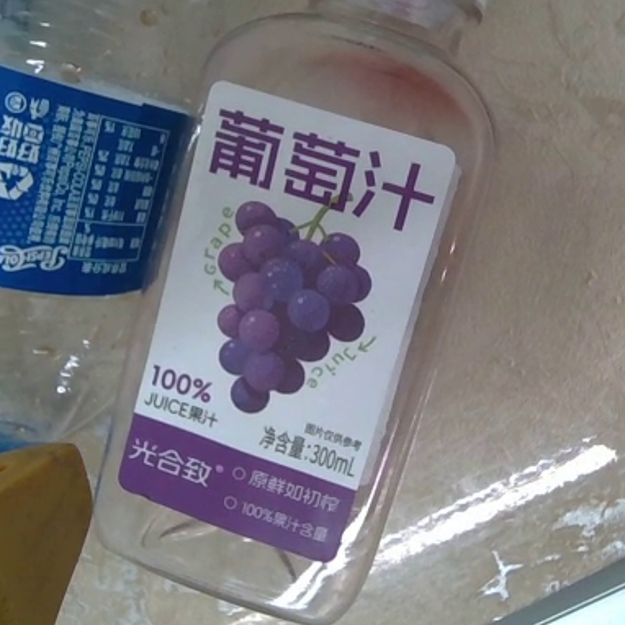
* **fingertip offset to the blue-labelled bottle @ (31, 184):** 7.2 centimetres to the left / 2.8 centimetres up / 4.5 centimetres forward
